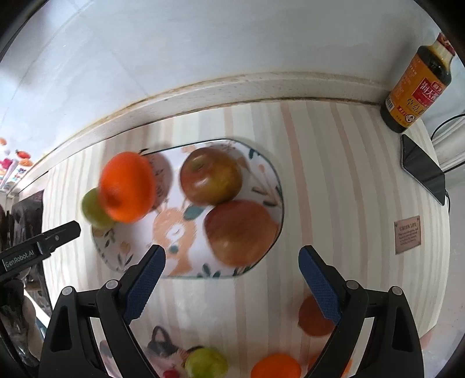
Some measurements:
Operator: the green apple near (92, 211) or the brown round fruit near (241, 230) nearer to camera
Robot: The brown round fruit
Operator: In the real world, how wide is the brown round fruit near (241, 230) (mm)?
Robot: Approx. 58 mm
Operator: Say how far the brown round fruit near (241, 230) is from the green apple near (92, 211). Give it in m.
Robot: Approx. 0.193 m
